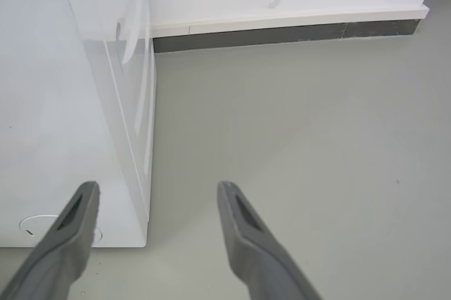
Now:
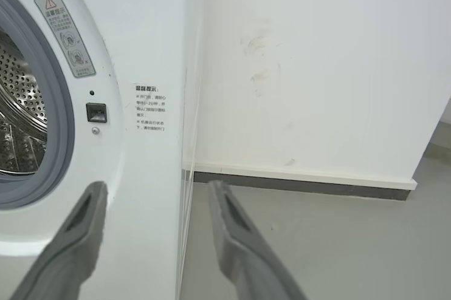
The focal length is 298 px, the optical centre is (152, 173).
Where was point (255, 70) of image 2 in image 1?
out of view
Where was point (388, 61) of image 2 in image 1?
out of view
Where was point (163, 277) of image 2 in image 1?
[100, 168]
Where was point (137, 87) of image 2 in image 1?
out of view
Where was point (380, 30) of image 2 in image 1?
out of view
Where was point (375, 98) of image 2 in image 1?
out of view
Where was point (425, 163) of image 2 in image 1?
out of view
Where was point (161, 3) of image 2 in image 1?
out of view
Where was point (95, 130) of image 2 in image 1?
out of view
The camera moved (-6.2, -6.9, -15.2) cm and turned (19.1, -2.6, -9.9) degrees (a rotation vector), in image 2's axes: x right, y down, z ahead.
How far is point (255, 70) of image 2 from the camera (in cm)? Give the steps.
In image 1: out of view, so can't triangulate
Depth: about 82.9 cm
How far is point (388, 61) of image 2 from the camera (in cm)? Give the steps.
In image 1: out of view, so can't triangulate
Depth: about 74.8 cm
